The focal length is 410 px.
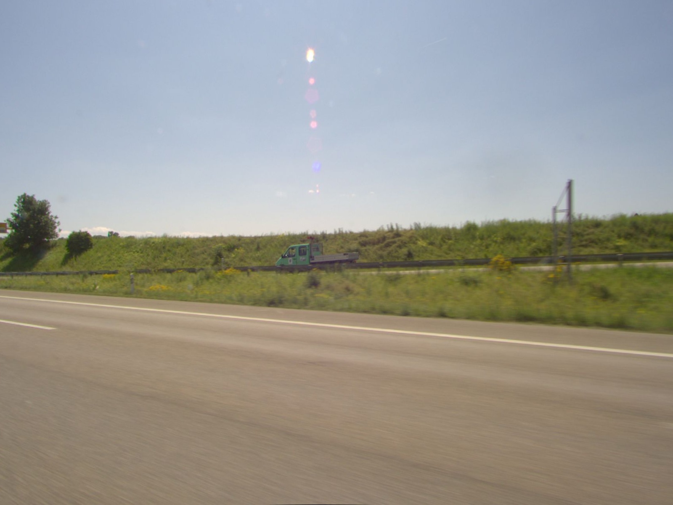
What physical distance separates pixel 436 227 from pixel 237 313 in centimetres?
2608

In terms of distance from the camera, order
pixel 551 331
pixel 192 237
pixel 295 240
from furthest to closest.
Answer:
pixel 192 237
pixel 295 240
pixel 551 331

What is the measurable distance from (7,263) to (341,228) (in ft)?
164

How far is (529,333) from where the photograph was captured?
9.39 meters

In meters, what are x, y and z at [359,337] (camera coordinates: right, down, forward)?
(0.47, 1.71, 8.63)

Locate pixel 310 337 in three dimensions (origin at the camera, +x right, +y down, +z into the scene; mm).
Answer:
(-547, 1698, 8513)

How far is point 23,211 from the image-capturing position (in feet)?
181

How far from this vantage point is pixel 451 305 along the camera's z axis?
13186mm

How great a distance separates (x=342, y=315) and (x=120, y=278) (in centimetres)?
1729

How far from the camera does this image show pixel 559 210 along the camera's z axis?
53.5 feet

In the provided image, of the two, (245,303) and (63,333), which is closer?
(63,333)

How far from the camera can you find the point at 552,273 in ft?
55.5

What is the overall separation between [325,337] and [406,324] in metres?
2.78

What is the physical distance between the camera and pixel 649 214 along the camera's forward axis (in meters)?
28.9

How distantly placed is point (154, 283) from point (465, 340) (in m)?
20.3

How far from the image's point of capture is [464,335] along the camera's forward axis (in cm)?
901

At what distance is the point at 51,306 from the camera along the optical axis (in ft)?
46.7

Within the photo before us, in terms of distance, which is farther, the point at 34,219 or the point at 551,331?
the point at 34,219

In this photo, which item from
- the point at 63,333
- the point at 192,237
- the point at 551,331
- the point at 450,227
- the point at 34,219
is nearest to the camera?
the point at 63,333

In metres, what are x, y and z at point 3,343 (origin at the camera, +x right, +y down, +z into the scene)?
(-6.36, 1.66, 7.57)

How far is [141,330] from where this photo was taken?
9.23 metres

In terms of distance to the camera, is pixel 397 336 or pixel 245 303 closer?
pixel 397 336

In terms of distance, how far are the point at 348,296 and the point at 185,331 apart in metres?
9.10
